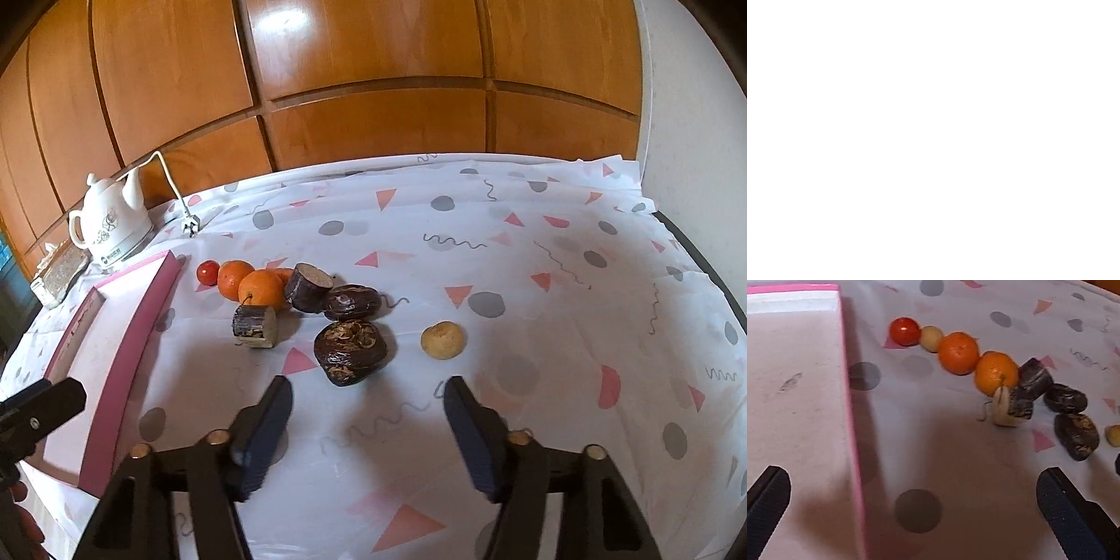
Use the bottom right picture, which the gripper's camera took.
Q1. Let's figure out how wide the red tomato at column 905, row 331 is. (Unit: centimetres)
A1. About 3.2 cm.

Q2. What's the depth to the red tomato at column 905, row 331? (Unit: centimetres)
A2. About 28.4 cm.

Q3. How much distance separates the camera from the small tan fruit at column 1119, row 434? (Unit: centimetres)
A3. About 24.6 cm.

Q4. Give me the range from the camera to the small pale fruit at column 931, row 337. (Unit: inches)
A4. About 11.3 in.

